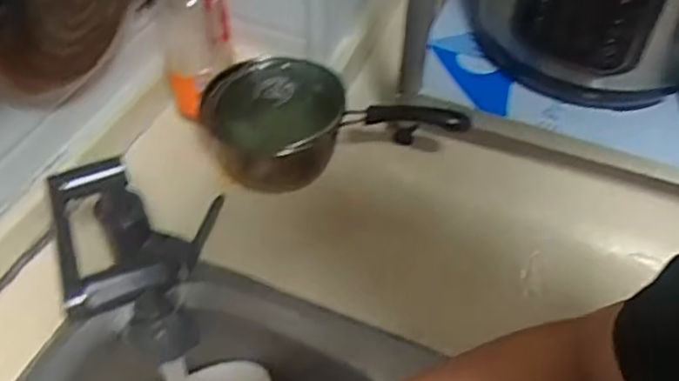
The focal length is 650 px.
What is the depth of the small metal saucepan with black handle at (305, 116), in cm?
74.4
